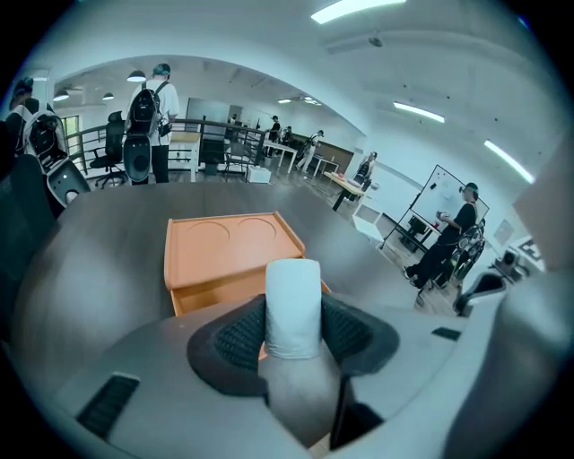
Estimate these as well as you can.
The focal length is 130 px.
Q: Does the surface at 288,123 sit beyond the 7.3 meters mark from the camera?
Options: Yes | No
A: No
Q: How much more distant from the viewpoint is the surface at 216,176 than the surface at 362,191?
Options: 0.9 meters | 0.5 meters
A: 0.5 meters
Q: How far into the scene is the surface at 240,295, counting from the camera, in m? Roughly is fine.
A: 0.2 meters
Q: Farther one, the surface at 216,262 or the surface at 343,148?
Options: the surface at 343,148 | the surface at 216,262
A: the surface at 343,148
